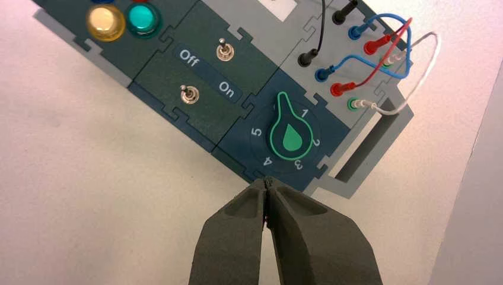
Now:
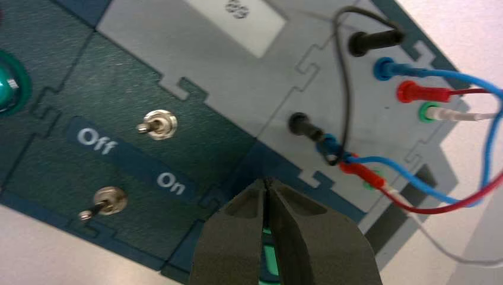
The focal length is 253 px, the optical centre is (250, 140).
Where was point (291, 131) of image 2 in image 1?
[300, 64]
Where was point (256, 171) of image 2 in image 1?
[278, 88]
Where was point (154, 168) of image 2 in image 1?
[218, 78]
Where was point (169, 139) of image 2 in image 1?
[228, 61]
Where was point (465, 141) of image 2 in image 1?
[433, 119]
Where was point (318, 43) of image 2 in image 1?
[315, 15]
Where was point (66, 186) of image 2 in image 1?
[167, 83]
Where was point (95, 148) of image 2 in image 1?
[187, 61]
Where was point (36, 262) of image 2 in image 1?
[107, 180]
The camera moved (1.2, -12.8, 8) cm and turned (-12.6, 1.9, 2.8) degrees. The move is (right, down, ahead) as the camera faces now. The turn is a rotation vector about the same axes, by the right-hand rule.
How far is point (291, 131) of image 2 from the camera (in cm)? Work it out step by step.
In image 1: (300, 64)
Lens distortion: small
Corrected for the turn = (300, 64) rotated by (12.6, -1.9, -2.8) degrees = (290, -4)
Parallax in y = -4 - 131 = -135 px
Pixels from centre = -4 - 140 = -144 px
Depth = (focal length * move down - pixels from centre * move ahead) / parallax = (253 * (-12.8) - (-144) * 8) / (-135) = (-3238.4 - (-1152)) / (-135) = -2086.4 / (-135) = 15.5 cm
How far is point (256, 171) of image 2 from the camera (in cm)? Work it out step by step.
In image 1: (278, 88)
Lens distortion: small
Corrected for the turn = (278, 88) rotated by (12.6, -1.9, -2.8) degrees = (267, 25)
Parallax in y = 25 - 171 = -146 px
Pixels from centre = 25 - 140 = -115 px
Depth = (focal length * move down - pixels from centre * move ahead) / parallax = (253 * (-12.8) - (-115) * 8) / (-146) = (-3238.4 - (-920)) / (-146) = -2318.4 / (-146) = 15.9 cm
